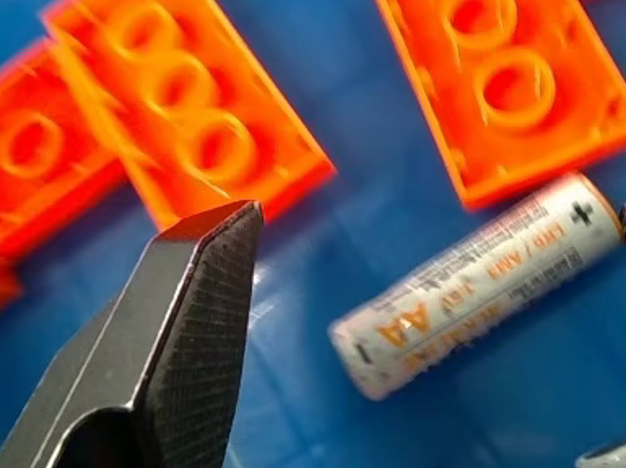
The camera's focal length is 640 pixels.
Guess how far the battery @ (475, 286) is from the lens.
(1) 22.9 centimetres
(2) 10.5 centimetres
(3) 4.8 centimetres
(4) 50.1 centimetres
2
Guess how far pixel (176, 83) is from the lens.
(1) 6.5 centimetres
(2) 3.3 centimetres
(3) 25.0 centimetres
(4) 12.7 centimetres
4
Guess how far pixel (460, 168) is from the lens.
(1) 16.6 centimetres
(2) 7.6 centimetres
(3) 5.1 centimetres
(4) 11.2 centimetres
4
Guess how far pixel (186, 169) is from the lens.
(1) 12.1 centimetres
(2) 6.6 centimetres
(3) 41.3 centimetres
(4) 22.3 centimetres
1
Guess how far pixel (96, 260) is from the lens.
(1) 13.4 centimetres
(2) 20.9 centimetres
1
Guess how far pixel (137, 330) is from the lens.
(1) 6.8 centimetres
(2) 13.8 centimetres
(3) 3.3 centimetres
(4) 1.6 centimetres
1
